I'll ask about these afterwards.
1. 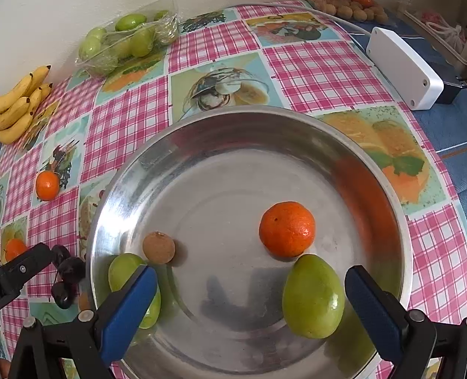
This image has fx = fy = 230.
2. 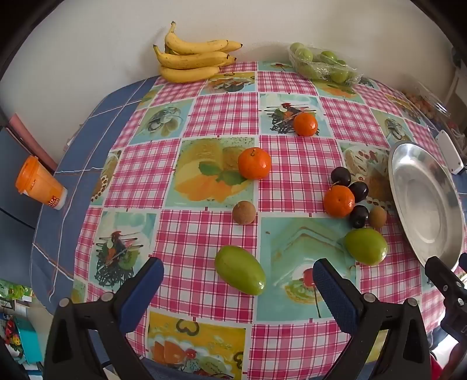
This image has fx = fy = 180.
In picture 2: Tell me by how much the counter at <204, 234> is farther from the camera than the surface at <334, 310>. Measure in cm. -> 13.1 centimetres
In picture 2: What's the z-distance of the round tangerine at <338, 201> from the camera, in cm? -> 16.9 centimetres
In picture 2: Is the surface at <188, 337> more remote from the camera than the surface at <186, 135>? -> no
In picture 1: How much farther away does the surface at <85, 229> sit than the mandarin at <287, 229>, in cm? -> 6.7 centimetres
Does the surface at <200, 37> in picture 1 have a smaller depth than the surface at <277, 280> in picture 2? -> no
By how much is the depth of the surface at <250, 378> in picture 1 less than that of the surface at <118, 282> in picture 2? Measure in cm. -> 6.1 centimetres
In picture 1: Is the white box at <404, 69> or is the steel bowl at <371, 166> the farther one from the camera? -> the white box
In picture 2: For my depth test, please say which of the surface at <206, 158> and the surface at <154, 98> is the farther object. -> the surface at <154, 98>
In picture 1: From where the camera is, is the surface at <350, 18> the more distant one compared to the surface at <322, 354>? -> yes
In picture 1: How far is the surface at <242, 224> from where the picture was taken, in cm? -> 17.1 centimetres
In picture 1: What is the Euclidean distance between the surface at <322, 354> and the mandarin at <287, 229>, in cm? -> 9.5 centimetres
